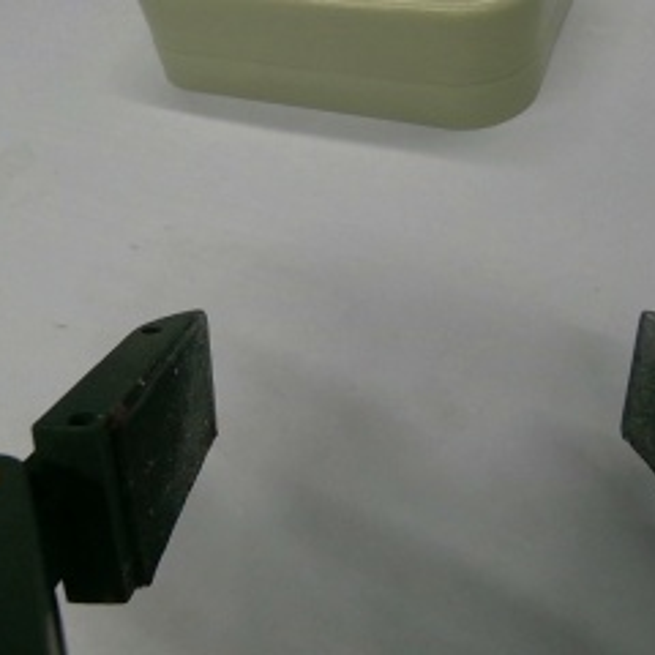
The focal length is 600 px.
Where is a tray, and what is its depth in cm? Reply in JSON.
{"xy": [367, 61], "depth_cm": 15.5}
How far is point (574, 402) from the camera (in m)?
0.118
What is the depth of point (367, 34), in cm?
14.9
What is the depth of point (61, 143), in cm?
18.4
